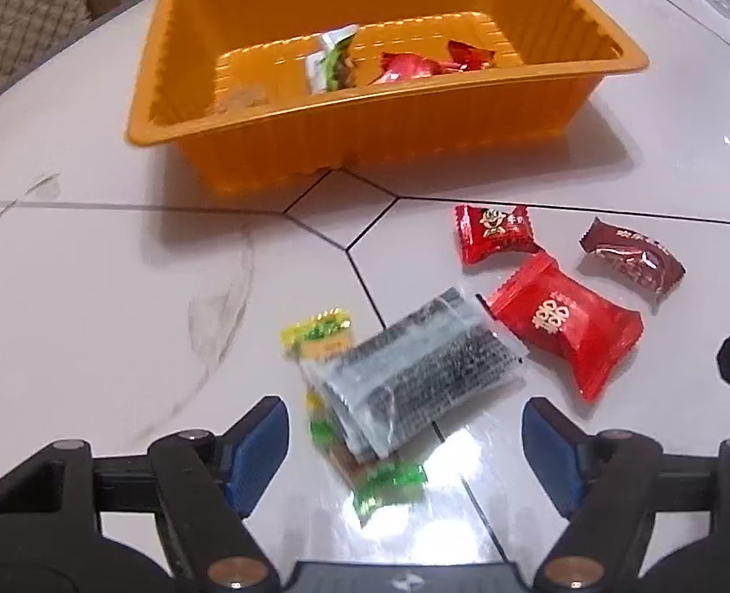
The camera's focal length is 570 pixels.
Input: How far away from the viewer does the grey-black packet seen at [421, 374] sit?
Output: ~21.3 cm
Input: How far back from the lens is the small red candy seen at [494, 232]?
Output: ~26.6 cm
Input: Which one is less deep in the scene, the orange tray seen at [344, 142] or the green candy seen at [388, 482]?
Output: the green candy
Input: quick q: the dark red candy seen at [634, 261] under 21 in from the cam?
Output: yes
